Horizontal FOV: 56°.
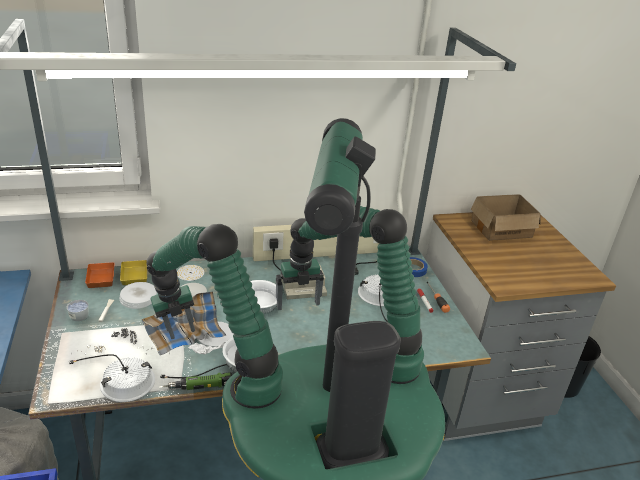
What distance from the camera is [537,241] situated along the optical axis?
256.4cm

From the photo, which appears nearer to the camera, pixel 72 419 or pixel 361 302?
pixel 72 419

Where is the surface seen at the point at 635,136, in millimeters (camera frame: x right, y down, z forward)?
(1426, -468, 2733)

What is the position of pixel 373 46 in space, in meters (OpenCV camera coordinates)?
(0.197, -0.714, 2.230)

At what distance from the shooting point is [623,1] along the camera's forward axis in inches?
93.08

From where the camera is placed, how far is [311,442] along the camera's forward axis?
1.437 m

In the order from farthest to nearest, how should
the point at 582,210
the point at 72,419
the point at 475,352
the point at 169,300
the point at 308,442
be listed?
the point at 582,210
the point at 475,352
the point at 72,419
the point at 169,300
the point at 308,442

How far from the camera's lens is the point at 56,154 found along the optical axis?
394.9 centimetres

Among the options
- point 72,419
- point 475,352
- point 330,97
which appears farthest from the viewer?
point 330,97

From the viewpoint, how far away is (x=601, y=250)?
3.072 meters

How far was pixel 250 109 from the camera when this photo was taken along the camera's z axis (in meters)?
2.250

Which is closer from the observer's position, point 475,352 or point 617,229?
point 475,352

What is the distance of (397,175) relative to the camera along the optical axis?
8.374 ft

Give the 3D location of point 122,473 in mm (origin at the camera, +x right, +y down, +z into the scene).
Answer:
(-815, 963, 2494)

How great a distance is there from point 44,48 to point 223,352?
2.583 metres

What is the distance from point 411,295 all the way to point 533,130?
1393mm

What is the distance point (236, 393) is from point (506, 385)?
1.448 metres

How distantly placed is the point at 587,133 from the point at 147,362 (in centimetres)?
206.5

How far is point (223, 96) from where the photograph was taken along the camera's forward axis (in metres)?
2.201

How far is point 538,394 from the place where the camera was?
2626 millimetres

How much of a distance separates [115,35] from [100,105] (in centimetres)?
191.9

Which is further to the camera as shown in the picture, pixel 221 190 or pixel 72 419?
pixel 221 190

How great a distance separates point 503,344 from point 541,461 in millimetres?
697
